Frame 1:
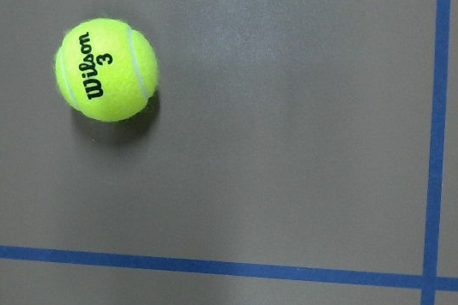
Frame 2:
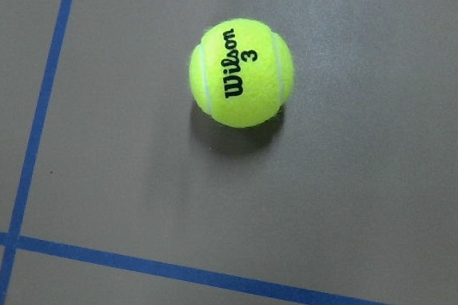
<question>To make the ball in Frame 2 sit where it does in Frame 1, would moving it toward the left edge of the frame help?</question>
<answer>yes</answer>
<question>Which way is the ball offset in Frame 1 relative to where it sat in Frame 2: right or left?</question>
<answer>left</answer>
